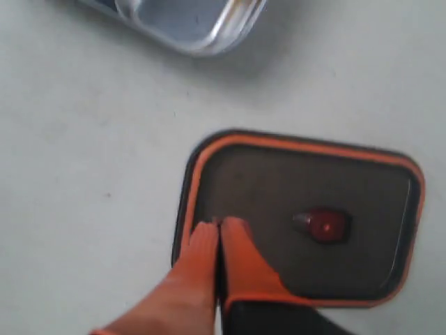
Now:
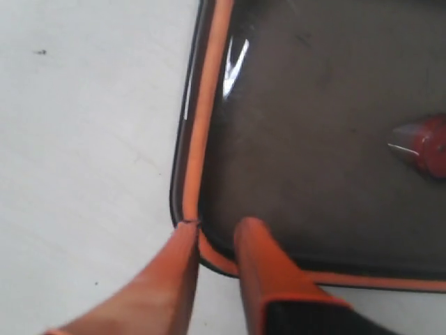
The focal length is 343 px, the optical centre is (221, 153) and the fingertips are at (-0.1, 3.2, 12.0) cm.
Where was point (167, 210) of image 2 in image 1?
[167, 257]
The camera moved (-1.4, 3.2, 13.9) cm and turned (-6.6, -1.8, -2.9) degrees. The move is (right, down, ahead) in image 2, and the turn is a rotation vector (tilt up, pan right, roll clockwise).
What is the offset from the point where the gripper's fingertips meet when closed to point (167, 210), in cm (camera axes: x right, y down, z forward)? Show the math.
Match in image 1: (167, 257)
Lens distortion: too large to triangulate
Estimated depth ~ 15.5 cm
Right of the camera = (x - centre x) * depth / focal length = (167 - 221) * 15.5 / 343 = -2.4 cm
Down from the camera = (y - centre y) * depth / focal length = (210 - 153) * 15.5 / 343 = 2.6 cm
Offset = (right, down, depth) - fingertips = (-2.4, 2.6, 15.5) - (-0.1, 3.2, 12.0) = (-2.3, -0.6, 3.5) cm
Between the fingers? no
